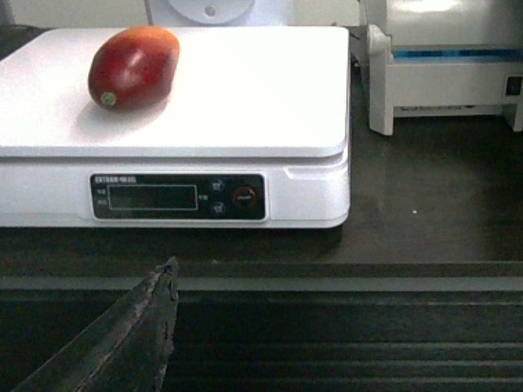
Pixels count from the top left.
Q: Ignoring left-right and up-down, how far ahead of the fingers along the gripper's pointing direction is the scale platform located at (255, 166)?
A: About 10.6in along the axis.
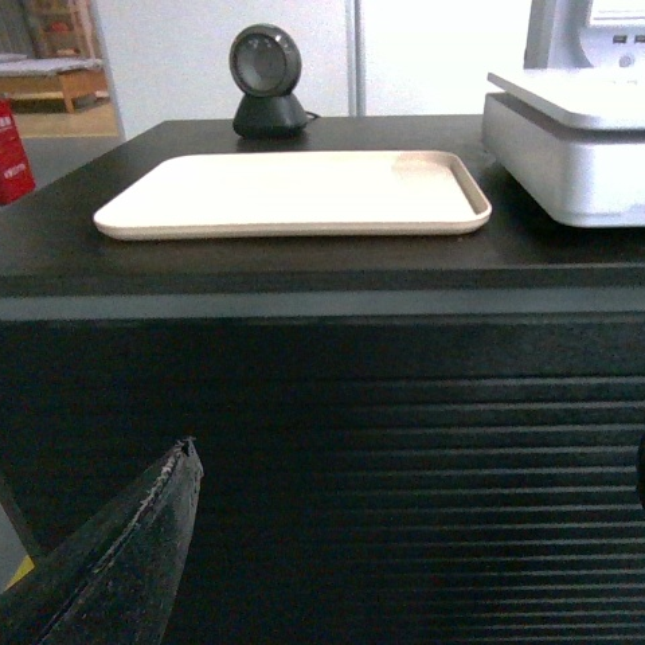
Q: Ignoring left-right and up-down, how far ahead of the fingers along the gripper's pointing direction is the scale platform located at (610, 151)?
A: About 10.4in along the axis.
